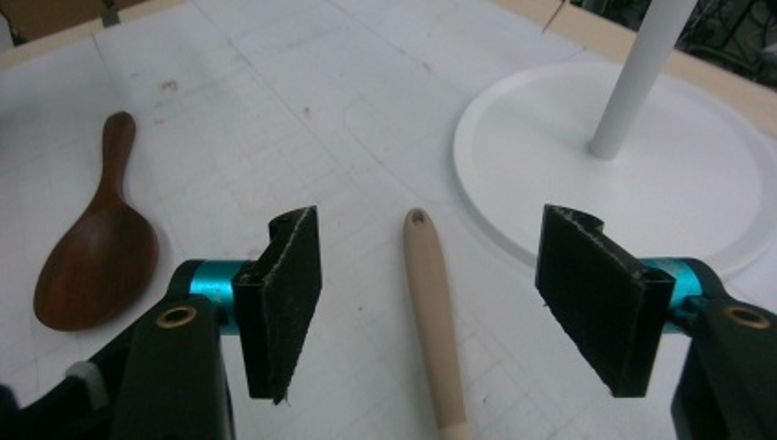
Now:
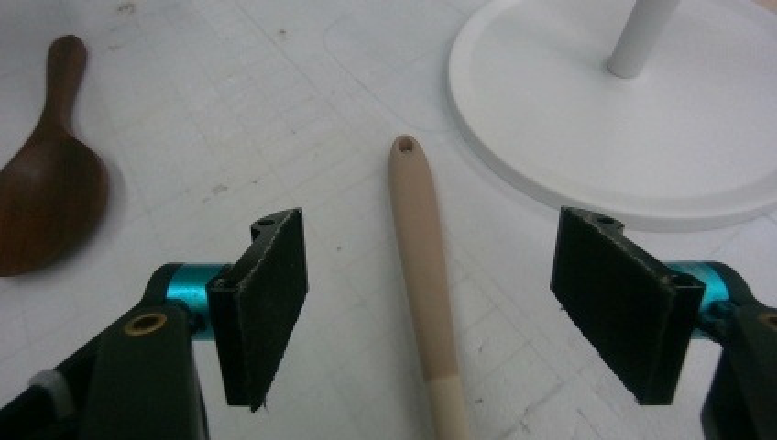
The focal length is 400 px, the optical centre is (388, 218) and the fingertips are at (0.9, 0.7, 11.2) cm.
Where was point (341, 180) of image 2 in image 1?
[361, 246]
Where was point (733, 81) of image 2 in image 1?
[696, 163]
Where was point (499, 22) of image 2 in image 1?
[497, 106]
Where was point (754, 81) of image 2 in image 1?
[712, 163]
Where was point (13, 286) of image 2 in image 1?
[73, 340]
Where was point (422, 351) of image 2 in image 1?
[435, 398]
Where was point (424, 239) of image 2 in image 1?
[435, 302]
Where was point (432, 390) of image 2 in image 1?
[444, 436]
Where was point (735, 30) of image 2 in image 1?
[696, 117]
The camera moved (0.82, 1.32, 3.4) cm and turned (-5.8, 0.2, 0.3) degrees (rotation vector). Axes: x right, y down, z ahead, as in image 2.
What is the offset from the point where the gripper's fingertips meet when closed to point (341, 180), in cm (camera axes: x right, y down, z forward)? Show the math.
In image 1: (361, 246)
Lens distortion: small
With the camera's turn undone = (361, 246) rotated by (5.8, -0.2, -0.3) degrees = (360, 206)
Shift in y = 206 - 180 = 26 px
Pixels from centre = 206 - 218 = -12 px
Depth = (focal length * move down - pixels from centre * move ahead) / shift = (400 * 1.32 - (-12) * 3.4) / 26 = (528 - (-40.8)) / 26 = 568.8 / 26 = 21.9 cm
Right of the camera = (x - centre x) * depth / focal length = (341 - 388) * 21.9 / 400 = -2.6 cm
Down from the camera = (y - centre y) * depth / focal length = (180 - 218) * 21.9 / 400 = -2.1 cm
From the fingertips = (right, down, depth) - fingertips = (-2.6, -2.1, 21.9) - (0.9, 0.7, 11.2) = (-3.5, -2.8, 10.7) cm
Between the fingers? no
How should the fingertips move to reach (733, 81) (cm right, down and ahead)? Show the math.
In image 1: (696, 163)
Lens distortion: small
With the camera's turn undone = (696, 163) rotated by (5.8, -0.2, -0.3) degrees = (699, 120)
Shift in y = 120 - 81 = 39 px
Pixels from centre = 120 - 218 = -98 px
Depth = (focal length * move down - pixels from centre * move ahead) / shift = (400 * 1.32 - (-98) * 3.4) / 39 = (528 - (-333.2)) / 39 = 861.2 / 39 = 22.1 cm
Right of the camera ~ 19.3 cm
Down from the camera ~ -7.7 cm
From the fingertips = (right, down, depth) - fingertips = (19.3, -7.7, 22.1) - (0.9, 0.7, 11.2) = (18.4, -8.4, 10.9) cm
Between the fingers? no
